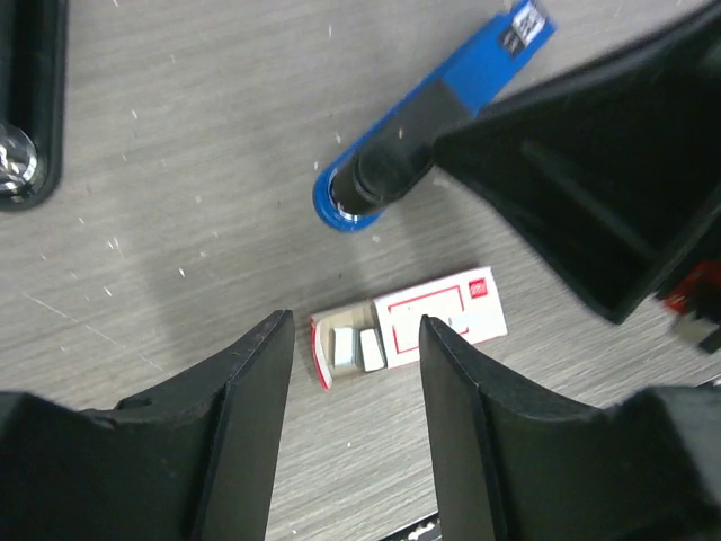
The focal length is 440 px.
[INFO] the box at pixel (464, 299) left/right from fingers (m): 0.057 right
[INFO] forward distance from the fingertips along the tool axis to the box at pixel (464, 299) (m): 0.056
